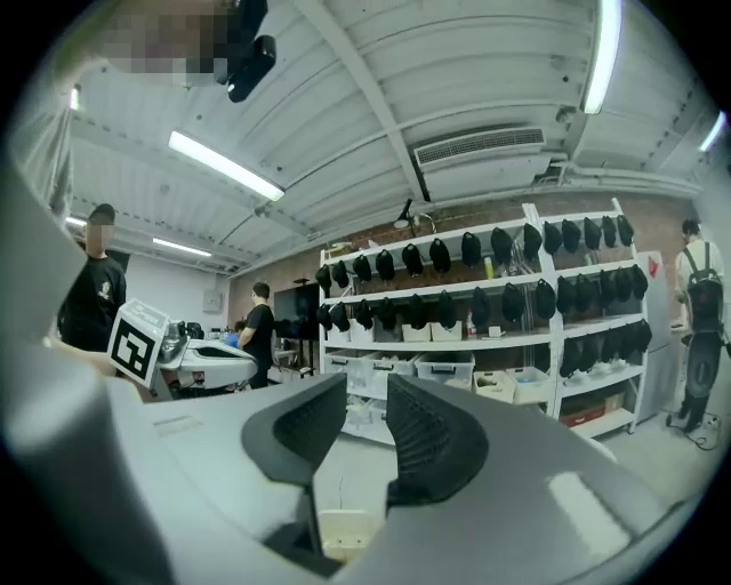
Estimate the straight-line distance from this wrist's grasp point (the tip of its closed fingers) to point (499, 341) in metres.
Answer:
1.29

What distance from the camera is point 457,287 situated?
1.16 meters

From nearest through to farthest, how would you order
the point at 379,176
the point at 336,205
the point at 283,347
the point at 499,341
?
the point at 499,341 < the point at 379,176 < the point at 336,205 < the point at 283,347

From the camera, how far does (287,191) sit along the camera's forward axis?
6.503 ft

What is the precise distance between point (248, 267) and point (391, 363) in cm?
425.6

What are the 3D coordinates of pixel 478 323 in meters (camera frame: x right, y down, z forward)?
(0.756, 0.230, 1.064)

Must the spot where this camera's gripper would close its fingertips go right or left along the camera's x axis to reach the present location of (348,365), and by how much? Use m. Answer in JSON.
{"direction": "left", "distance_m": 0.171}

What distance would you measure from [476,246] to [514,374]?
1028 mm

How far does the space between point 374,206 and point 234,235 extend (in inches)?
111.97

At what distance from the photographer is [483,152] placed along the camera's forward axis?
43.84 inches

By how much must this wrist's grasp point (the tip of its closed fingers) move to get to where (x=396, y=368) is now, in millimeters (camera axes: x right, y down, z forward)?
(227, 554, 1159)

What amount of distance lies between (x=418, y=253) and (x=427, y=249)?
0.23 metres

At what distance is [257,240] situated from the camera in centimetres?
322.7

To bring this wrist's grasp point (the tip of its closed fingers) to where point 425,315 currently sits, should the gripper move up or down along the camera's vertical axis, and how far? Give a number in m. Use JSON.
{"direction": "down", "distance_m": 0.133}

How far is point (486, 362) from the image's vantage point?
4.851 feet

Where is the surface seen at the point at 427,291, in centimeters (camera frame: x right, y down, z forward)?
(44.5, 0.9, 125.7)

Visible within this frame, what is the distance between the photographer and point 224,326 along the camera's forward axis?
4.36 m

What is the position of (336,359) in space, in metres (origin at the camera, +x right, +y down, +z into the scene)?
(-0.300, 0.641, 1.527)

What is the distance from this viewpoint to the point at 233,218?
7.735 ft

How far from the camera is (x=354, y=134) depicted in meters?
1.27

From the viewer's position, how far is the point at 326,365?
1580 mm

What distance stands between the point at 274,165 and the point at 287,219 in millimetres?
1048

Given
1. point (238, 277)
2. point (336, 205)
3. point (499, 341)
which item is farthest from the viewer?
point (238, 277)

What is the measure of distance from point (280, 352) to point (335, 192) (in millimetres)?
2553

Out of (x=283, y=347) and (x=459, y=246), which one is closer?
(x=459, y=246)

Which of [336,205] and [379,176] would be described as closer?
[379,176]

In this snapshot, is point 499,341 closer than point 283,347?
Yes
